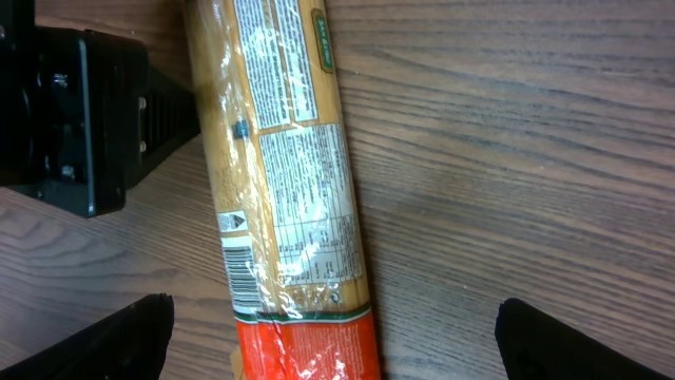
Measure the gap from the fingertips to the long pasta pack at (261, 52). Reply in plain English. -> The Euclidean distance from the gripper fingertips to the long pasta pack is 5.3 inches.
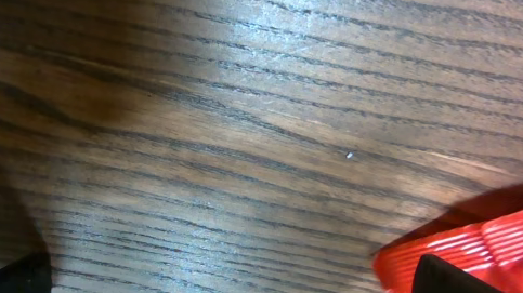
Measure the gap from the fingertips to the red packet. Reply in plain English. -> The Euclidean distance from the gripper fingertips to the red packet is 3.9 inches.
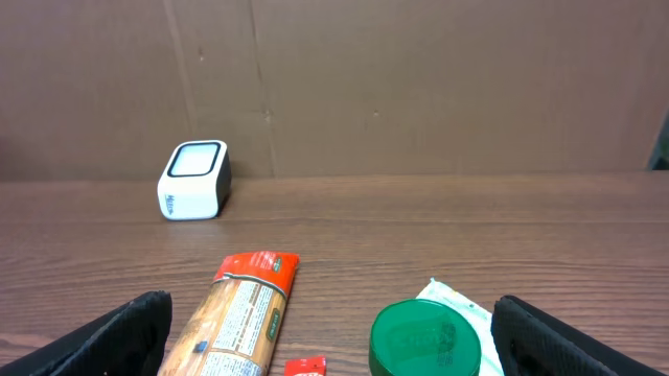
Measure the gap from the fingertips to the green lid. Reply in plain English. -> The Euclidean distance from the gripper fingertips to the green lid is 5.0 inches.
